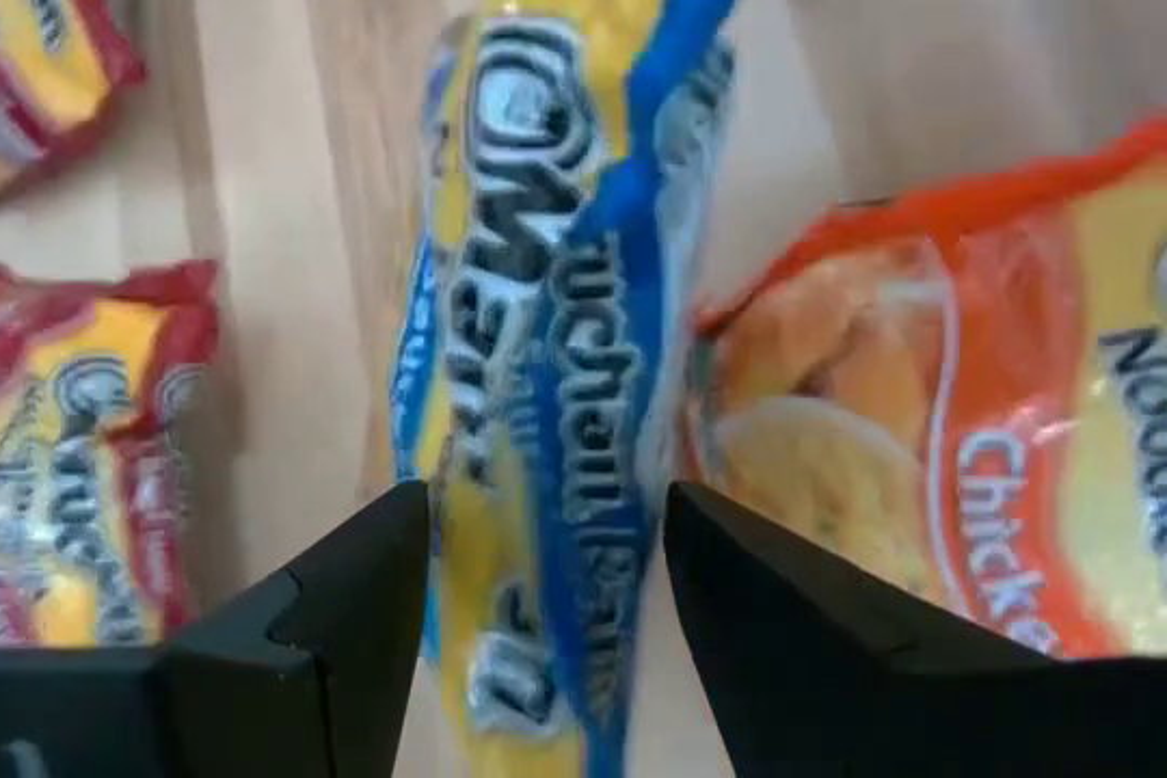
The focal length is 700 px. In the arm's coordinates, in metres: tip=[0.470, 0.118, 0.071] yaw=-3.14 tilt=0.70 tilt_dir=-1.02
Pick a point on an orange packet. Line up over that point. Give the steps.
Orange packet: pixel (954, 433)
Spot straight below the gripper: (553, 512)
Gap right in the picture: about 0.061 m
Gap up in the picture: about 0.014 m
Picture right, in the arm's axes = (cos(yaw), sin(yaw)) = (cos(-3.14), sin(-3.14)) = (-1.000, -0.002)
Picture up, in the arm's axes = (-sin(yaw), cos(yaw)) = (0.002, -1.000)
Move = gap right * picture right + gap up * picture up = 0.061 * (-1.000, -0.002) + 0.014 * (0.002, -1.000) = (-0.061, -0.014) m
Target = tip + move = (0.470, 0.118) + (-0.061, -0.014) = (0.409, 0.104) m
Length of the move = sqrt((-0.061)^2 + (-0.014)^2) = 0.063 m
Lined up before the move (within 0.02 m)? 0.063 >= 0.02, so no
